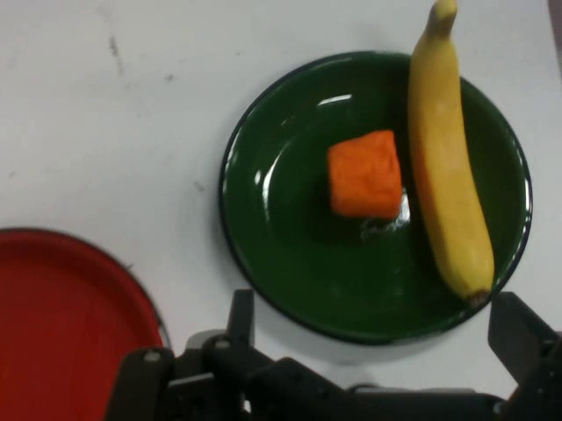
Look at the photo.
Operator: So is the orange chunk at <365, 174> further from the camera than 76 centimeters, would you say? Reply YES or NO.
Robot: NO
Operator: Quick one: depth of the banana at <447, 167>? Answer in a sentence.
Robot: I'd estimate 37.1 centimeters.
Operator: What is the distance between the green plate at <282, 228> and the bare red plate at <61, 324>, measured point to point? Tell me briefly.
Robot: Approximately 17.1 centimeters.
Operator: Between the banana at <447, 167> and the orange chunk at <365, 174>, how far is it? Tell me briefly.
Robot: Roughly 6.1 centimeters.
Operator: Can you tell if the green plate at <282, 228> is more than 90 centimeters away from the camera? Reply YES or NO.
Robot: NO
